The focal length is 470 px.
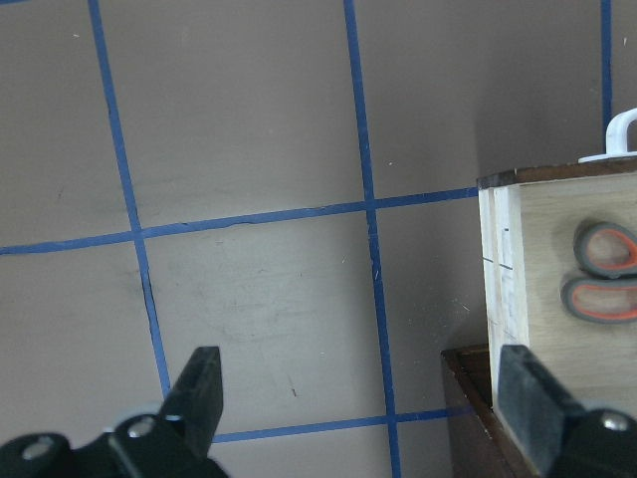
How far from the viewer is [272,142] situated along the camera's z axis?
0.458 meters

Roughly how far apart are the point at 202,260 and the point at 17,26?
282 mm

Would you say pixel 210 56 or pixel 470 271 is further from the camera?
pixel 470 271

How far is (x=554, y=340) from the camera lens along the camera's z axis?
14.36 inches

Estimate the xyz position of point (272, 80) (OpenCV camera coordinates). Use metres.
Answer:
(-0.052, -0.152, 0.448)

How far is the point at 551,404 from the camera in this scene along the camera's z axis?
4.23 inches

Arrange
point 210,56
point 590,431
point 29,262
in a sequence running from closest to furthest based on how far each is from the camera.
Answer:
point 590,431 → point 210,56 → point 29,262

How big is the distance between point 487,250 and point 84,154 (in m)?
0.389

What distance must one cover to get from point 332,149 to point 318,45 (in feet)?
0.325

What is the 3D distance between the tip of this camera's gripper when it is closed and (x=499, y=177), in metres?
0.206

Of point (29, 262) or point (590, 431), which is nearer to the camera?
point (590, 431)

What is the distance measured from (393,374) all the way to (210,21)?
15.77 inches

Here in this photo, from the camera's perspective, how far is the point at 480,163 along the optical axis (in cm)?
46.2

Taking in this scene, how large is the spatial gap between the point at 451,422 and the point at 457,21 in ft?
1.314

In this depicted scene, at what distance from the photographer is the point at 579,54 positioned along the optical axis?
0.444 meters

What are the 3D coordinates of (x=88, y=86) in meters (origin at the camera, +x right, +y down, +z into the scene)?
(-0.230, -0.147, 0.448)

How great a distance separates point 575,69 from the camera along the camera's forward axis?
0.446 meters

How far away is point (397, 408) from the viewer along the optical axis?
506 mm

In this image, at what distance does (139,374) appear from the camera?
0.499 metres

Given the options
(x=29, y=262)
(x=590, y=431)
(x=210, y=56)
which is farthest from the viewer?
(x=29, y=262)

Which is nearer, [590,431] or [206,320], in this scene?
[590,431]

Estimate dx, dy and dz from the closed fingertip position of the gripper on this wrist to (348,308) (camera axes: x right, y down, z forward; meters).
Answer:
(0.012, 0.035, 0.328)

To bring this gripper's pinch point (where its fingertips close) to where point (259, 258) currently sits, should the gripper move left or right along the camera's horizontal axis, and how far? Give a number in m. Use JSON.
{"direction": "left", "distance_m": 0.080}

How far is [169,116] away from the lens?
1.488 ft

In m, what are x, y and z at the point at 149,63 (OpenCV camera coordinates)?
(-0.169, -0.168, 0.445)

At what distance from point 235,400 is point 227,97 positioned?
1.043 feet

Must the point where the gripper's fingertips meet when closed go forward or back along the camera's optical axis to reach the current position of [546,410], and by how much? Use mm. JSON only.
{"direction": "back", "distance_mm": 50}
